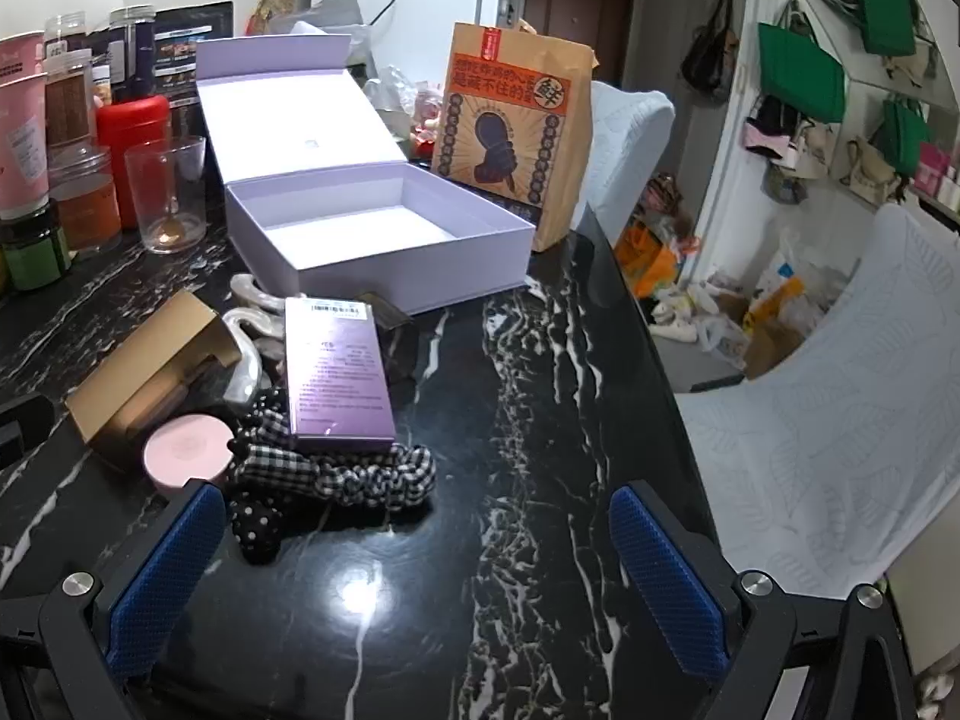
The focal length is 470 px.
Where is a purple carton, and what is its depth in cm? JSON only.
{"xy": [337, 377], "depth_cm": 22.7}
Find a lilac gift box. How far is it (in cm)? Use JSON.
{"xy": [382, 259], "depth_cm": 32.5}
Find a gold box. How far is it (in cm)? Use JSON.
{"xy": [139, 373], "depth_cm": 21.1}
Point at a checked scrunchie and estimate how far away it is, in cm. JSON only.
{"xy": [352, 480], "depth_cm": 20.6}
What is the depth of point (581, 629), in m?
0.172
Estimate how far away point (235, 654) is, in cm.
15.1
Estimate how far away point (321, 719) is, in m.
0.134
